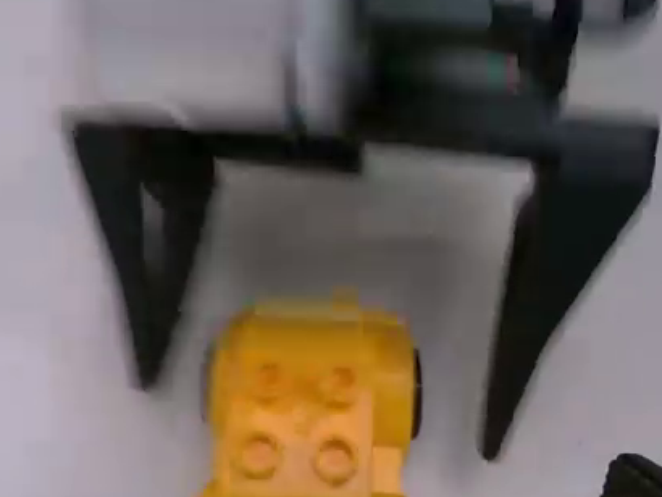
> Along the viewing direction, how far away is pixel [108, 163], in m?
0.158 meters
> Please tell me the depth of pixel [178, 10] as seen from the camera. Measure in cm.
9.2 centimeters
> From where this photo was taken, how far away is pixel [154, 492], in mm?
183 millimeters
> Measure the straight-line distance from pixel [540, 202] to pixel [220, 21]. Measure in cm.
8.3 centimeters
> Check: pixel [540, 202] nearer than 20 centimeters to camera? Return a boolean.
True
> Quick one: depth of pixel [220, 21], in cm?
9.2 centimeters
